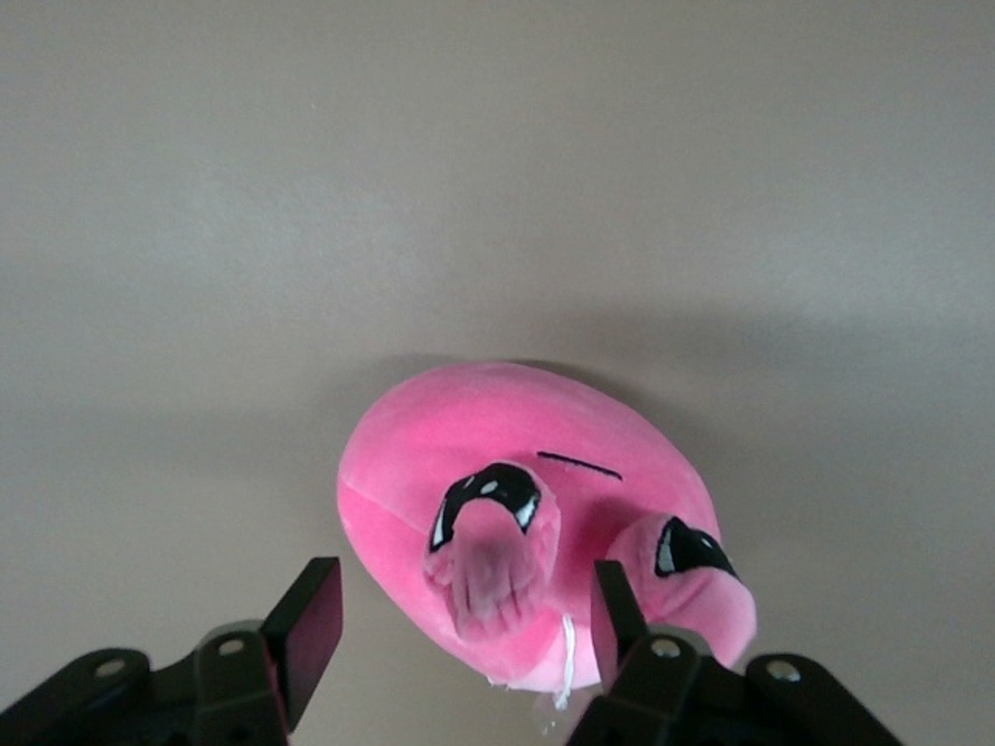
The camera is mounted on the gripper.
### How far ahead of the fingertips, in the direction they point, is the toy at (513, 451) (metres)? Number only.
0.076

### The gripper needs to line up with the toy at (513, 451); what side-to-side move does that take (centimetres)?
1.5 right

